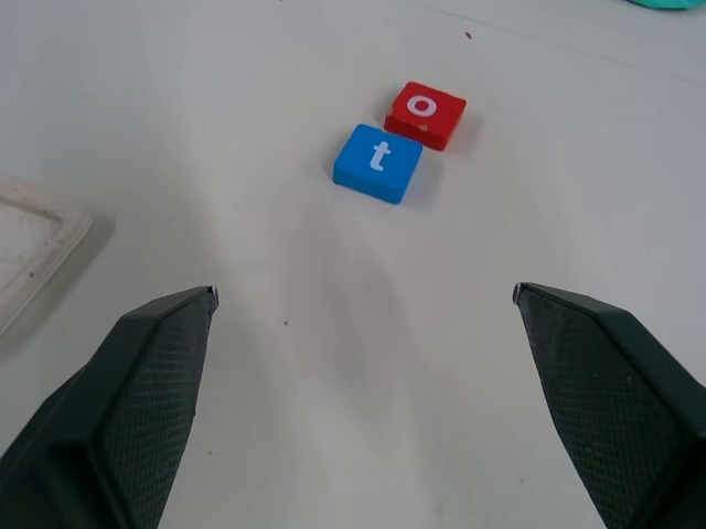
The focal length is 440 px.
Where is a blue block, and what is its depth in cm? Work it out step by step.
Location: (376, 164)
Opposite edges: (342, 150), (411, 175)
Span in pixels = sqrt((411 - 342)^2 + (175 - 150)^2) = 73 px
Actual span: about 3.2 cm
Depth = focal length * actual span / span in pixels = 440 * 3.2 / 73 = 19.3 cm
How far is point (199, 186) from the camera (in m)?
0.190
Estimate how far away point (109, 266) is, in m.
0.165
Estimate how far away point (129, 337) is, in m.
0.070
